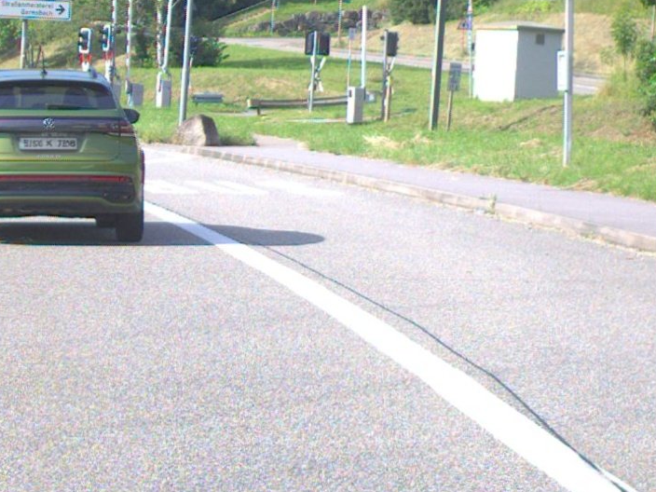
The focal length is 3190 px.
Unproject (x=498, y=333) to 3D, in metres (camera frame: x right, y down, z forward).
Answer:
(0.99, 0.51, 18.77)

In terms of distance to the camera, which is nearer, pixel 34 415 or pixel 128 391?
pixel 34 415

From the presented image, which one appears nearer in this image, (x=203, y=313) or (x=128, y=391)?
(x=128, y=391)

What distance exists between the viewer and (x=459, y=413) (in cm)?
1454

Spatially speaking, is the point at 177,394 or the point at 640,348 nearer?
the point at 177,394

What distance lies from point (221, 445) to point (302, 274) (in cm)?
1034

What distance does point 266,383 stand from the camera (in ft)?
51.2

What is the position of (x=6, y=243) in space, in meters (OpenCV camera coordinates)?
(-2.70, -0.02, 26.83)

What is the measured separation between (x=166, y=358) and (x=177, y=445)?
12.3 feet

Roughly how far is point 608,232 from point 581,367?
13.7 metres

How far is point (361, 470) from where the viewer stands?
12.4m

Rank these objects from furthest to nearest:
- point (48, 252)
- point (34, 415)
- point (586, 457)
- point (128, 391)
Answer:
1. point (48, 252)
2. point (128, 391)
3. point (34, 415)
4. point (586, 457)

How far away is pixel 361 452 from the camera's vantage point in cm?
1290

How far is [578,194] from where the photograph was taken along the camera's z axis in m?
36.8

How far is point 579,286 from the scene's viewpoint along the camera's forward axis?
76.2 feet

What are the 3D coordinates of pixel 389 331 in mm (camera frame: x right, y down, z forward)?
(353, 493, 18594)

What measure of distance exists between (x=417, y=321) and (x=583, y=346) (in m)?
1.53

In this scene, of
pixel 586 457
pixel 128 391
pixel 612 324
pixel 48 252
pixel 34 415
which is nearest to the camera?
pixel 586 457

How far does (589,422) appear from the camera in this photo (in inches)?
560

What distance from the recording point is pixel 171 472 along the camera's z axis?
40.0ft

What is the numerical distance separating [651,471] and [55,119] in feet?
45.7

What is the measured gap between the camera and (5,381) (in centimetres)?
1557

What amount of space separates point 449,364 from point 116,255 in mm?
9126
